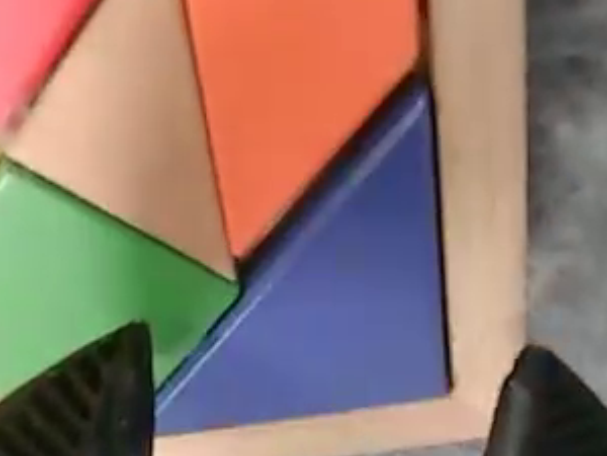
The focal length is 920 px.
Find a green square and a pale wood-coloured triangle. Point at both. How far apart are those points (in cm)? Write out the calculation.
Green square: at (55, 284), depth ≈ 12.0 cm
Pale wood-coloured triangle: at (128, 132), depth ≈ 10.9 cm
Offset in the image plane ≈ 2.2 cm
Depth offset = 12.0 − 10.9 = 1.1 cm
Straight-line distance = √(offset in the image plane² + depth offset²) = √(2.2² + 1.1²) = 2.5 cm
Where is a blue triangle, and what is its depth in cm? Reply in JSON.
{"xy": [338, 296], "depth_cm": 12.1}
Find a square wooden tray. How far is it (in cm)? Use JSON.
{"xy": [470, 31], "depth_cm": 10.3}
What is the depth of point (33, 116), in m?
0.108
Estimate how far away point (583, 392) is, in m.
0.109
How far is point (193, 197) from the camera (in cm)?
11.3
